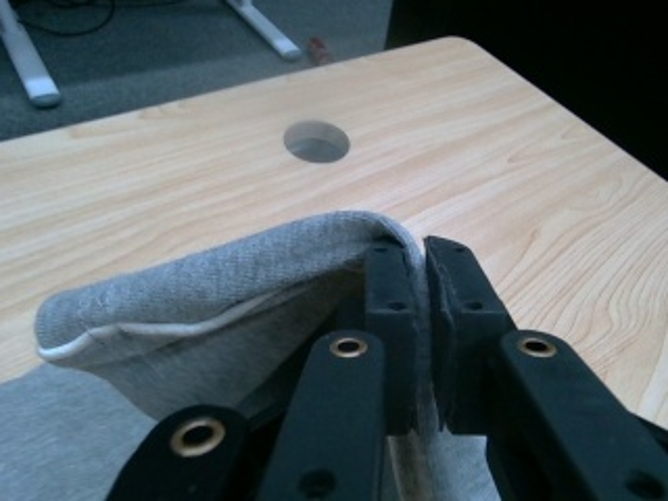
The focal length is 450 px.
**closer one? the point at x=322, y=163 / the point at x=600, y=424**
the point at x=600, y=424

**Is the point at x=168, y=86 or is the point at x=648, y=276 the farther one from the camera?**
the point at x=168, y=86

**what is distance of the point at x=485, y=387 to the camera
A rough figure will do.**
8 cm

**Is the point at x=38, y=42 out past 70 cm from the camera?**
yes

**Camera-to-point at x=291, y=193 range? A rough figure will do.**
31 cm

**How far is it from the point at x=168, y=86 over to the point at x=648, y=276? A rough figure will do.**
140 cm

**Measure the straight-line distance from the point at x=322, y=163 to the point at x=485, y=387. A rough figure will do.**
27 cm

